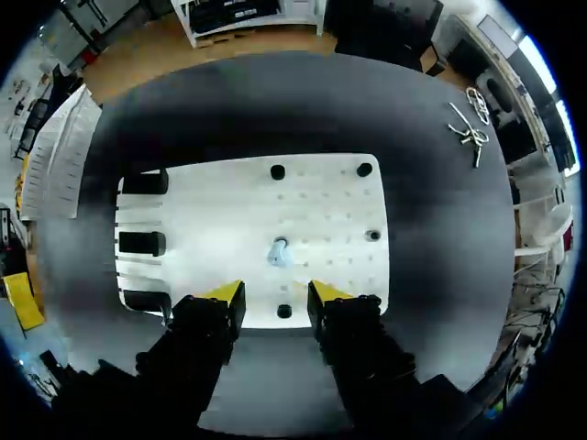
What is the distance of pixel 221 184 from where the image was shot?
172 mm

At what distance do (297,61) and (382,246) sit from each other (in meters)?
0.251

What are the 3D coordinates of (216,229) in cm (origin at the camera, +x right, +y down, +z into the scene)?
(-5.9, 1.4, 16.6)

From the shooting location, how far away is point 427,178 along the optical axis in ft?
0.582

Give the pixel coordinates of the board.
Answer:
(321, 196)

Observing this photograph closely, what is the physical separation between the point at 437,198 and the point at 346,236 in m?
0.132

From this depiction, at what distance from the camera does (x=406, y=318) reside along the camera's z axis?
0.156 m

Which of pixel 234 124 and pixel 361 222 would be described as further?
pixel 234 124

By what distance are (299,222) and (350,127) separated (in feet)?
0.388

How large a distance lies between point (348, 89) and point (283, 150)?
12.3 centimetres

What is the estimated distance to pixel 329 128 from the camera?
7.35 inches

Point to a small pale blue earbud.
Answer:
(277, 252)

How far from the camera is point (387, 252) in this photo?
16.1 cm

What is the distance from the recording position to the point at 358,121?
0.188 meters

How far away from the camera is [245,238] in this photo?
0.165 metres

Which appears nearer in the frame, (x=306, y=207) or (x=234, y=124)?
(x=306, y=207)

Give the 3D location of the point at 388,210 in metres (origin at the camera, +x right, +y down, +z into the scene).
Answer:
(0.104, -0.003, 0.173)

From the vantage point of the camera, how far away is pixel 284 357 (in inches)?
6.08
